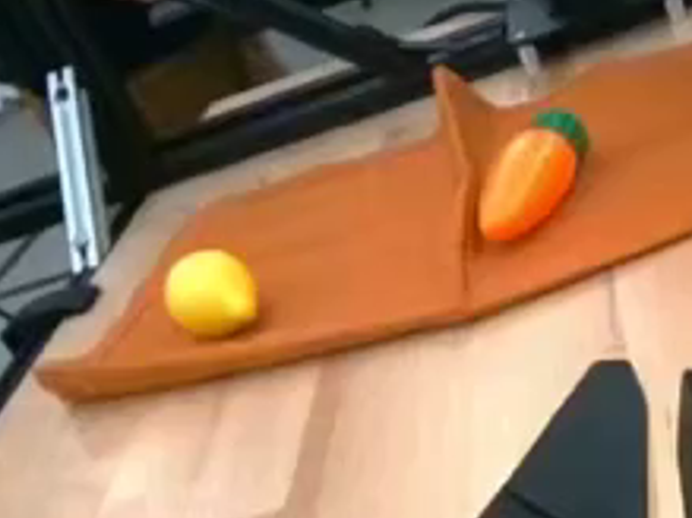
Is the spot at x=55, y=453 more than 0.34 m from where the picture was taken?
yep
I'm wondering how far the spot at x=96, y=276 is from the spot at x=55, y=453.
0.214 m
Please identify which of the spot at x=380, y=93 and the spot at x=478, y=247 is nearest the camera.
the spot at x=478, y=247
